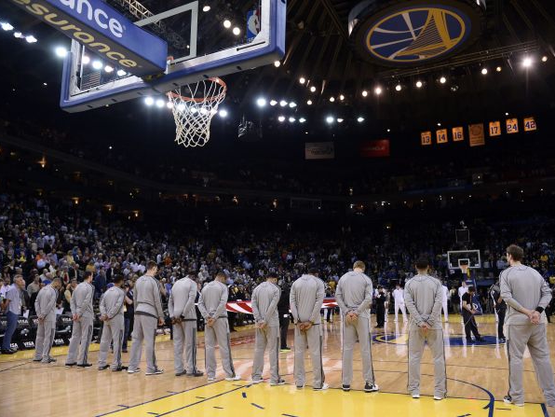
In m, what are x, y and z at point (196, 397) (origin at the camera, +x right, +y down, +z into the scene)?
(-1.14, 2.65, 6.48)

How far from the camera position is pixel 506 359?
938 centimetres

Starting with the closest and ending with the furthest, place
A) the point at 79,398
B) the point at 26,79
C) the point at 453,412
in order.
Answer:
the point at 453,412 → the point at 79,398 → the point at 26,79

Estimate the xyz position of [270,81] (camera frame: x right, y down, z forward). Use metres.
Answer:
(-0.36, -6.57, 23.99)

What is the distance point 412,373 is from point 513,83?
26767 mm

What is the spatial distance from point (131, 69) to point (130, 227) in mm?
23673

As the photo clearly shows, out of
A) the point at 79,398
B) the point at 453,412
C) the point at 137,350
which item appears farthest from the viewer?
the point at 137,350

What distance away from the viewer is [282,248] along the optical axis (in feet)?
108

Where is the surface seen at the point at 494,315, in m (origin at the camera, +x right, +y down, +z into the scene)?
(9.96, 4.93, 21.24)

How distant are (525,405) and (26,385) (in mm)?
7437

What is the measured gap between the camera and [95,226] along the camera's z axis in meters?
24.1

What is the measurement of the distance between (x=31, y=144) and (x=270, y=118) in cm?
1473

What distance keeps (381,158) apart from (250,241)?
537 inches

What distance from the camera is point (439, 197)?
3624cm

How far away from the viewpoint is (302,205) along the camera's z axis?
37.2 m

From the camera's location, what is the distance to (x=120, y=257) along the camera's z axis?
20.1 m

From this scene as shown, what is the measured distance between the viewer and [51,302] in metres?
9.95

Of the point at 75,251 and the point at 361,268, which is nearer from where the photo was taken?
the point at 361,268

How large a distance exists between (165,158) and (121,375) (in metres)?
27.6

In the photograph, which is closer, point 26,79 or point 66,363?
point 66,363

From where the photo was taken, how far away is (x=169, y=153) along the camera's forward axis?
34.7 m

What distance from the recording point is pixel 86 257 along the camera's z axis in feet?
58.6

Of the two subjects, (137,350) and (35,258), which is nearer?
(137,350)
